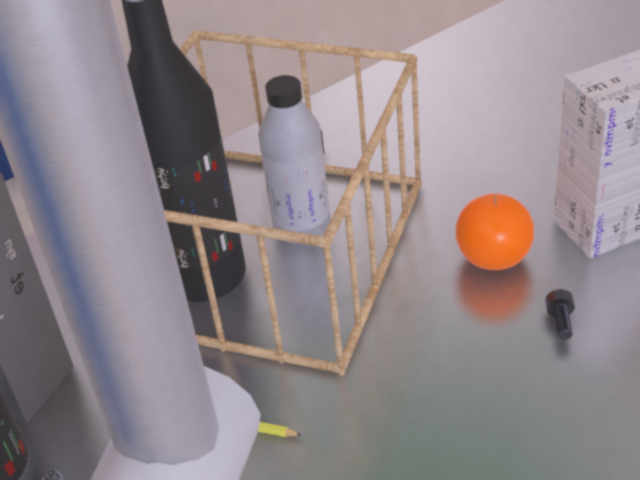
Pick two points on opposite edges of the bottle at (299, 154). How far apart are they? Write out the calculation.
True span ≈ 5.2 cm
Edges: (262, 160), (322, 152)
Span in the image = sqrt((322 - 262)^2 + (160 - 152)^2) = 61 px
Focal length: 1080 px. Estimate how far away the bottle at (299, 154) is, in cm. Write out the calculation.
Depth = focal length * true span / span in the image = 1080 * 5.2 / 61 = 92.1 cm
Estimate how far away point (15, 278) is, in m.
0.803
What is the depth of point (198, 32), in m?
0.990
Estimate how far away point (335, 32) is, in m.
2.827
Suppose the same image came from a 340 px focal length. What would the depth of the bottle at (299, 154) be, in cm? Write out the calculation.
Depth = focal length * true span / span in the image = 340 * 5.2 / 61 = 29.0 cm
